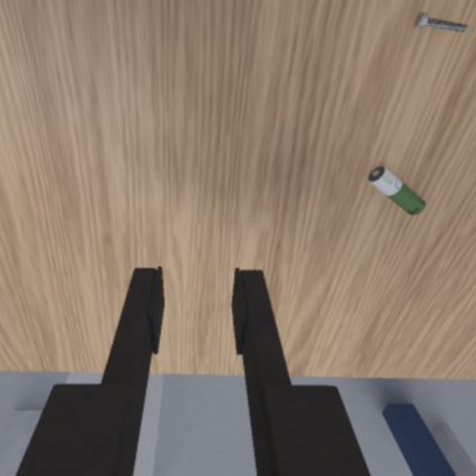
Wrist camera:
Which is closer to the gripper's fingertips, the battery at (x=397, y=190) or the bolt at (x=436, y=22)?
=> battery
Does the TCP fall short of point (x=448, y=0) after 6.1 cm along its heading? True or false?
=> True.
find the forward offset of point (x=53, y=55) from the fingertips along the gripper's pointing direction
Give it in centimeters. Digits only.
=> 12.1
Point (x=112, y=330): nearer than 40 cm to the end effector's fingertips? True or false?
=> True.
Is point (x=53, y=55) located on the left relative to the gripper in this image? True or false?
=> True.
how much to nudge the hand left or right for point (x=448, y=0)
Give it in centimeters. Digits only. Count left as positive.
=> -14.7
